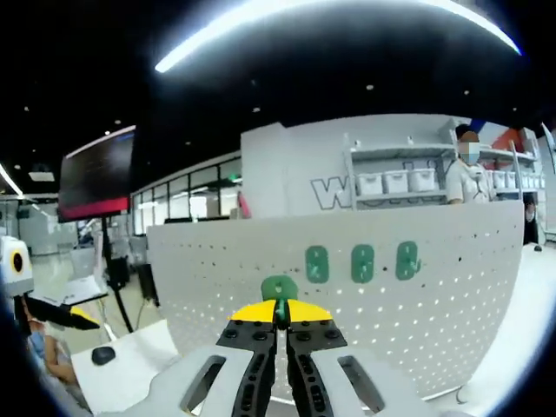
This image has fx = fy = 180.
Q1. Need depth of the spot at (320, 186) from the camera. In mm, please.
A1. It's about 2738 mm away.

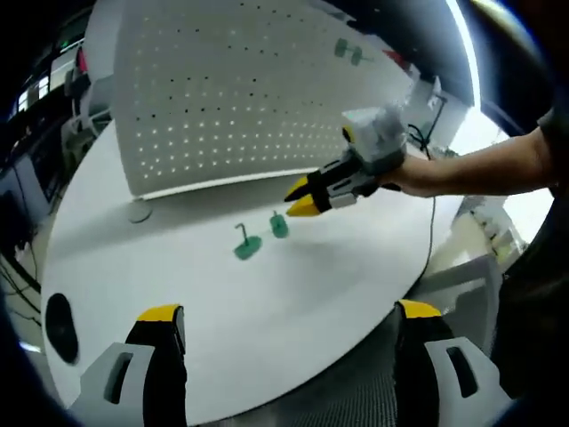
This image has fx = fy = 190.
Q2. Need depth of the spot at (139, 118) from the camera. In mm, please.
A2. It's about 179 mm away.

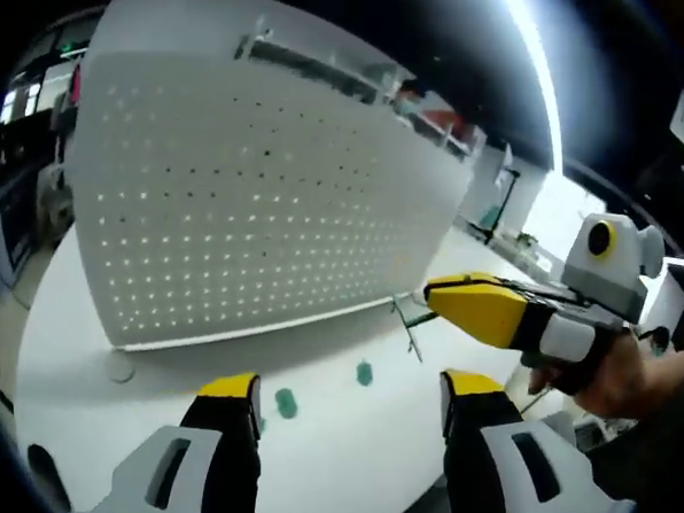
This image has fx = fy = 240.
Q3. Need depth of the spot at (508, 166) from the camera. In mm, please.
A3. It's about 1784 mm away.

